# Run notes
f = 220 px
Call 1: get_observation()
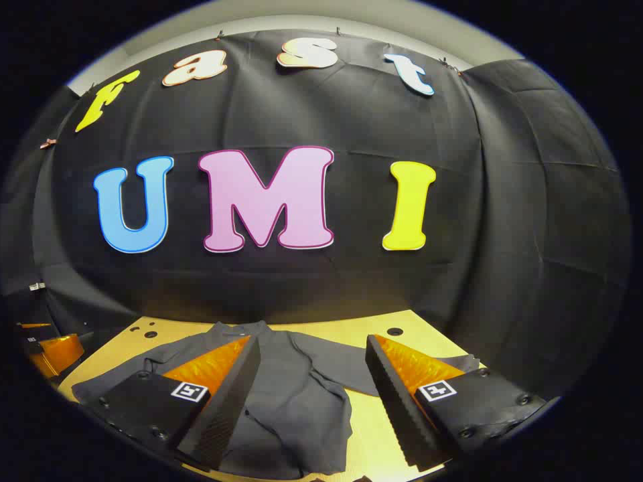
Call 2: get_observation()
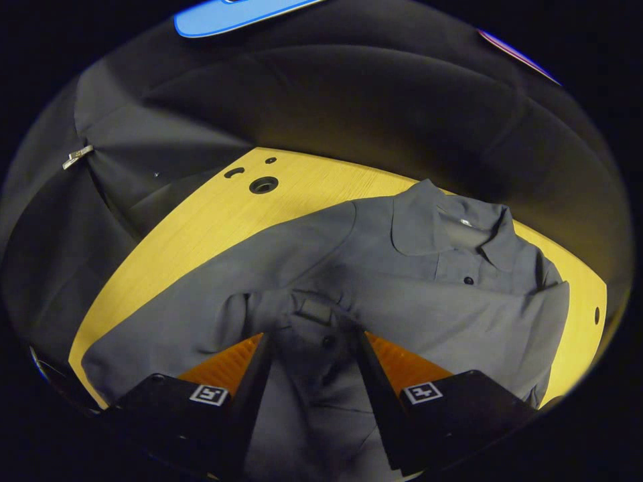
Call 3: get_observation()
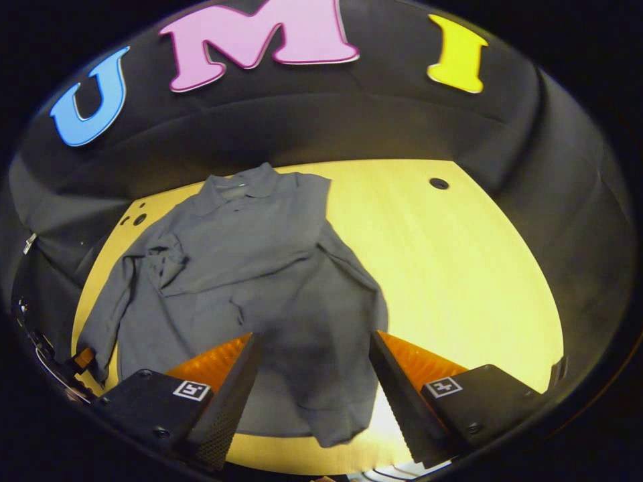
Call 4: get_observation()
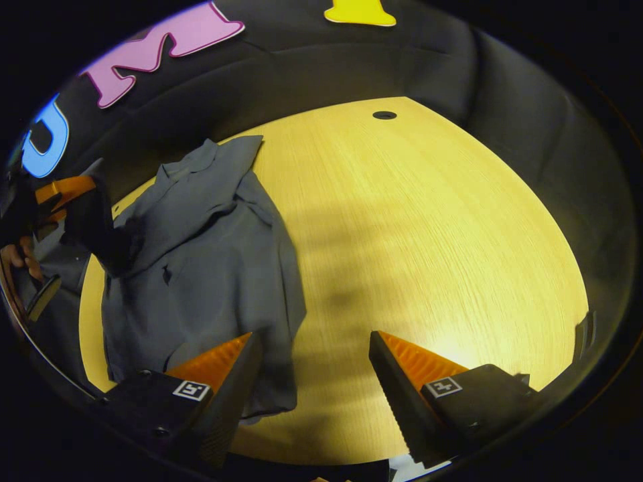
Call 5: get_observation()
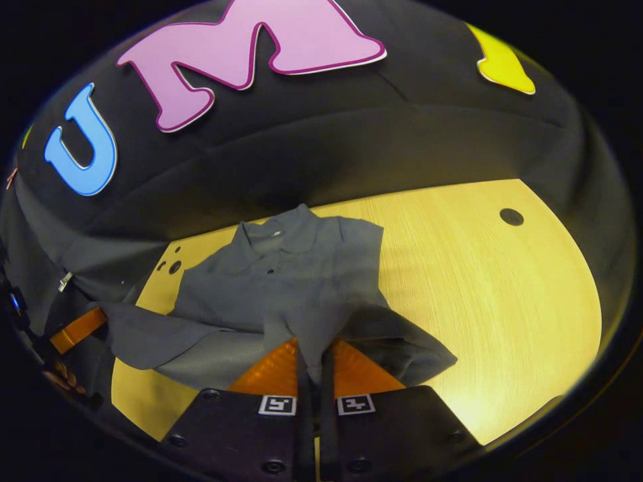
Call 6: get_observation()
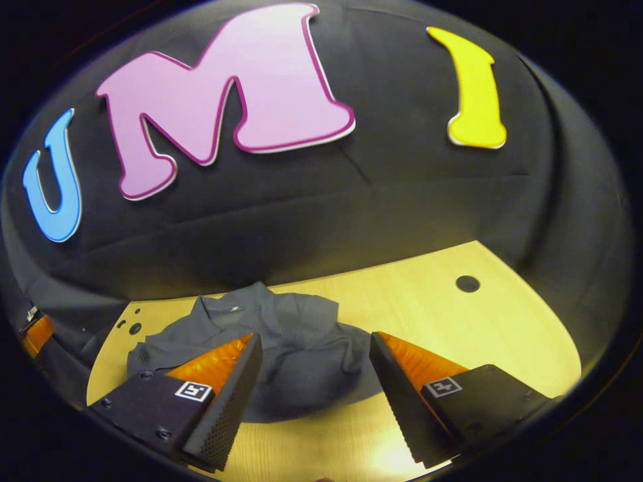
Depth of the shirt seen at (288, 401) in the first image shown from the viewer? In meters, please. roughly 0.306 m
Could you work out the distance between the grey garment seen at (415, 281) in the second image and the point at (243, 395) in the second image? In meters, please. roughly 0.198 m
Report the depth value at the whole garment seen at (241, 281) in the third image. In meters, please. roughly 0.301 m
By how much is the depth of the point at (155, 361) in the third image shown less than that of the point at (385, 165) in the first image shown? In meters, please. 0.382 m
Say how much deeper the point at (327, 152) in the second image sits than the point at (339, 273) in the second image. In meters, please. roughly 0.173 m
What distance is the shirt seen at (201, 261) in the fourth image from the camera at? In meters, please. roughly 0.258 m
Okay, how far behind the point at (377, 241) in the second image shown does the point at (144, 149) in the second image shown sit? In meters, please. roughly 0.123 m
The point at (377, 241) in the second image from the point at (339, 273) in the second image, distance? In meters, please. roughly 0.065 m
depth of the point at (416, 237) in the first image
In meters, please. roughly 0.655 m
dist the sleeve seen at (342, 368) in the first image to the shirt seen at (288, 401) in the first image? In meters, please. roughly 0.176 m
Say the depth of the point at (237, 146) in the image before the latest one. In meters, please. roughly 0.297 m
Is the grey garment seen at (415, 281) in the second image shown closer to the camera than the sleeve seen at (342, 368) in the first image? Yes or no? yes
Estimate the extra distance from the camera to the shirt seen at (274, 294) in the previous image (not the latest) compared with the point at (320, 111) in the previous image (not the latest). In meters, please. roughly 0.072 m
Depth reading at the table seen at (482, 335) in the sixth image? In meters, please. roughly 0.241 m
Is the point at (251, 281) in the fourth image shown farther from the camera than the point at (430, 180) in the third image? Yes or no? no
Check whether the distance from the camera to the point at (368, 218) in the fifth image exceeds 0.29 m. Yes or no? yes
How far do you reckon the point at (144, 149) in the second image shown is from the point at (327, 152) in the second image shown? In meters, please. roughly 0.468 m
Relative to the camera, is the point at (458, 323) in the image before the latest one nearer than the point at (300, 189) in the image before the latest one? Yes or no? yes
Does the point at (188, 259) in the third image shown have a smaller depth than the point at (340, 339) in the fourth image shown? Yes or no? no
